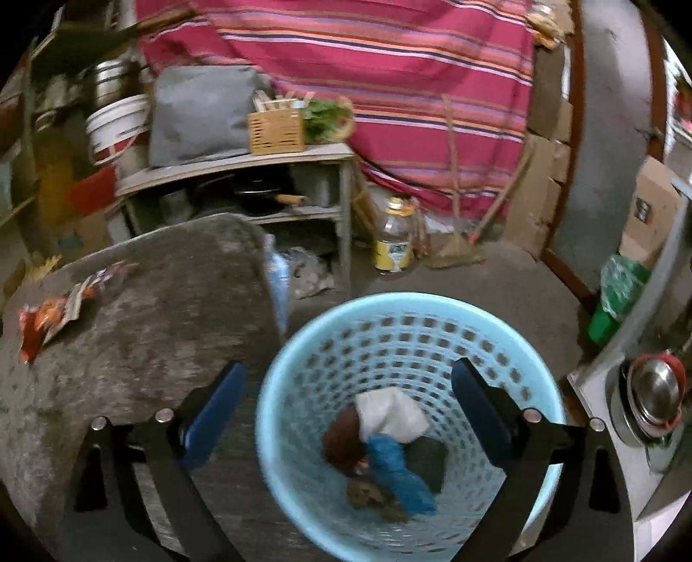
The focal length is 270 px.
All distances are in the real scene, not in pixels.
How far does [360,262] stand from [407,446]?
93.5cm

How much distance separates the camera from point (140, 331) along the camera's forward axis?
0.227 m

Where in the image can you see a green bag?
[619, 294]

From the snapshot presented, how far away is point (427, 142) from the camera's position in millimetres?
1041

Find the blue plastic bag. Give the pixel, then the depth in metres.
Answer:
(398, 471), 0.254 metres

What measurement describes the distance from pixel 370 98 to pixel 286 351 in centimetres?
107.4

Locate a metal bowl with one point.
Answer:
(658, 389)

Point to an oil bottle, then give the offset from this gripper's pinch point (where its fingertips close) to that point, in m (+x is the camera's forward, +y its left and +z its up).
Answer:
(394, 242), offset (0.893, -0.181, 0.197)

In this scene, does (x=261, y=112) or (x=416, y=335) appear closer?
(x=416, y=335)

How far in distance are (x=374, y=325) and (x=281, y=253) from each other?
749 millimetres

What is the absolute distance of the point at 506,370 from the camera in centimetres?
22.9

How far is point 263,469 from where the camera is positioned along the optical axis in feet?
0.429

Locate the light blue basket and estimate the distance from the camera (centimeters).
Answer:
[303, 350], 21.4 centimeters

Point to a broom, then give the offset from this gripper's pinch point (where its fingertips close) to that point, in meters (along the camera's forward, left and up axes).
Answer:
(459, 247), offset (1.076, -0.540, 0.215)

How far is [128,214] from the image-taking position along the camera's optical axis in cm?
65.4

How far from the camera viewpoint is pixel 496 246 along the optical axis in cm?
136.7

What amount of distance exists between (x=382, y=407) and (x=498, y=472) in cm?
17.2

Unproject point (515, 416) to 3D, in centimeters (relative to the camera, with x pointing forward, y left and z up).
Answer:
(6.5, -5.4, -4.2)

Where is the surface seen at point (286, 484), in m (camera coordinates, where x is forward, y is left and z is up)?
(0.123, 0.036, -0.120)

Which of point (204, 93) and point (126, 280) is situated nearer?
point (126, 280)

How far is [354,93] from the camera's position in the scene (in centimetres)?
86.9

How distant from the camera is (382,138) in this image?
102.0 centimetres
